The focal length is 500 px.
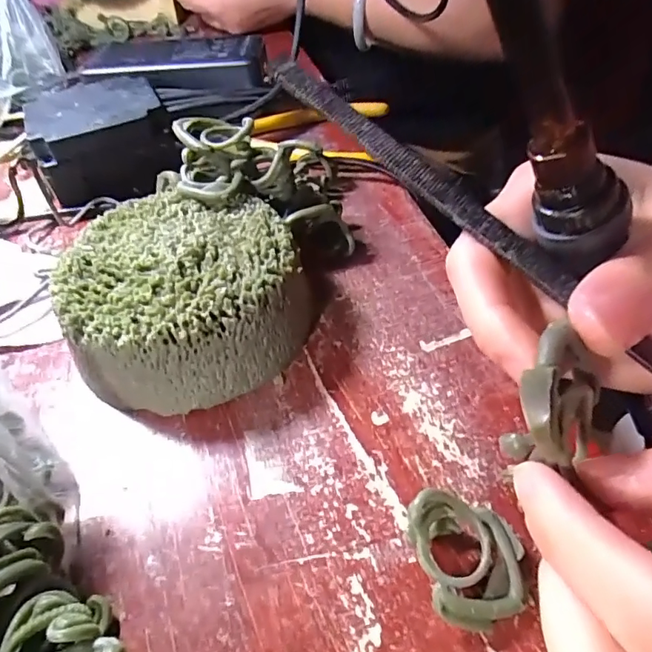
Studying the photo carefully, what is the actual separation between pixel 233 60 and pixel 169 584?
325mm

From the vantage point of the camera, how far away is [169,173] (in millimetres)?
286

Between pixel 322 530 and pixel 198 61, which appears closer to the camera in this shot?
pixel 322 530

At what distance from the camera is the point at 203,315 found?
185mm

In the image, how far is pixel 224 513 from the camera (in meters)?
0.176

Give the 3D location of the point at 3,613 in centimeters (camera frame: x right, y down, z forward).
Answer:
(-8.8, 7.8, 13.5)

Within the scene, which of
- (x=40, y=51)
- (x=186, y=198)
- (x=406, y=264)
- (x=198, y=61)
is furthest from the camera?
(x=40, y=51)

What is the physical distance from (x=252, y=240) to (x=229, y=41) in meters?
0.225

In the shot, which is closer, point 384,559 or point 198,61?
point 384,559

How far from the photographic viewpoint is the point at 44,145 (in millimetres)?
285

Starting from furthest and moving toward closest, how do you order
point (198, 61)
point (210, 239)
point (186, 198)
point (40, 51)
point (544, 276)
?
1. point (40, 51)
2. point (198, 61)
3. point (186, 198)
4. point (210, 239)
5. point (544, 276)

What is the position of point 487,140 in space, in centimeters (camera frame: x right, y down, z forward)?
(21.0, -24.2, 64.8)

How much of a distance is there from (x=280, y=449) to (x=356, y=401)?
0.036 m

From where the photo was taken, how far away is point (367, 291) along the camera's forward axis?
248 millimetres

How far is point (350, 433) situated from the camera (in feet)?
0.634

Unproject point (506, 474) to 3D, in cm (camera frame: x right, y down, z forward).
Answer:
(6.4, 5.3, 17.7)

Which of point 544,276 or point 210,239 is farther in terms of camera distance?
point 210,239

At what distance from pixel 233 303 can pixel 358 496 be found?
0.085 meters

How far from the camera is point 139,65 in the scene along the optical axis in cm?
35.0

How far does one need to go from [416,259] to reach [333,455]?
4.72 inches

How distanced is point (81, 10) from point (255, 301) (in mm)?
543

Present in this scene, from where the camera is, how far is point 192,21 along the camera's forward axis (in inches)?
20.69

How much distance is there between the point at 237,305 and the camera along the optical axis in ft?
0.623
